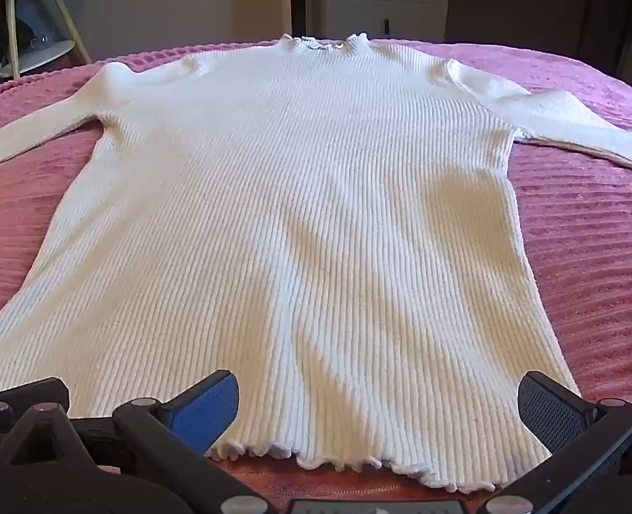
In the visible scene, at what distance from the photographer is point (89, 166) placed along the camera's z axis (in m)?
0.383

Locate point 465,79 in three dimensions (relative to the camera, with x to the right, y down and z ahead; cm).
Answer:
(17.3, -21.5, 48.8)

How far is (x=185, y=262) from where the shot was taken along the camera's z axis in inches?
11.41

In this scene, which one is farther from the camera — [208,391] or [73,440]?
[208,391]

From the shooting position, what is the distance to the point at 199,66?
21.00 inches

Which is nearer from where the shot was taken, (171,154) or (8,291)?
(8,291)

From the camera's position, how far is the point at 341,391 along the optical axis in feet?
0.723

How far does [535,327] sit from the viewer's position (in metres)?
0.237

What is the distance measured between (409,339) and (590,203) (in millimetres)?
207

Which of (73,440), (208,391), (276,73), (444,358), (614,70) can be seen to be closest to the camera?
(73,440)

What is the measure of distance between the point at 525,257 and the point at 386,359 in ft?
0.402

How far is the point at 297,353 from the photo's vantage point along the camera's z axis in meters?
0.240

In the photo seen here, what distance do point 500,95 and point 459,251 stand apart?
27.3 cm

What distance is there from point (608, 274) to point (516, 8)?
1.669 m

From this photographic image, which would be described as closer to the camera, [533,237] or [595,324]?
[595,324]

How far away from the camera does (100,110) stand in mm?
462

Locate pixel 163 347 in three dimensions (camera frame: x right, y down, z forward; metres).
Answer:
(-0.088, 0.050, 0.245)

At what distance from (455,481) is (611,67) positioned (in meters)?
1.863

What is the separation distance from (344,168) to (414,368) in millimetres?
183

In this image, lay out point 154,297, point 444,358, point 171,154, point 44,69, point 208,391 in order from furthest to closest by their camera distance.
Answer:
point 44,69 > point 171,154 > point 154,297 > point 444,358 > point 208,391

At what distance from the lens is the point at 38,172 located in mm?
386

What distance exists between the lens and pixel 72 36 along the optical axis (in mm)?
1650

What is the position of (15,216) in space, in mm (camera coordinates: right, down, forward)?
(-272, -38, 339)
